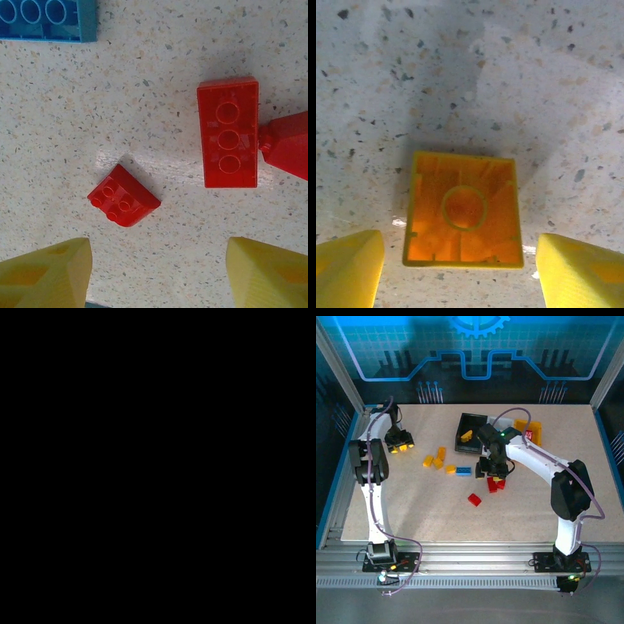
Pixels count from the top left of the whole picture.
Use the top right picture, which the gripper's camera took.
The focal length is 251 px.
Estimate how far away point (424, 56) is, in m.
0.073
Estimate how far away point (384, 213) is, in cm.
9.1
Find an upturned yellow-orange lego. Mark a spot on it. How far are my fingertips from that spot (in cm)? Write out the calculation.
Where the fingertips would meet: at (459, 245), depth ≈ 9.3 cm
Upturned yellow-orange lego: at (464, 210), depth ≈ 7.9 cm
Forward = object depth − fingertip depth = 7.9 − 9.3 = -1.4 cm
Right of the fingertips ≈ 0.1 cm
Down from the fingertips ≈ -1.6 cm
Total distance = √(forward² + right² + down²) = √((-1.4)² + 0.1² + (-1.6)²) = 2.1 cm
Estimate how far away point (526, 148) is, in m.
0.087
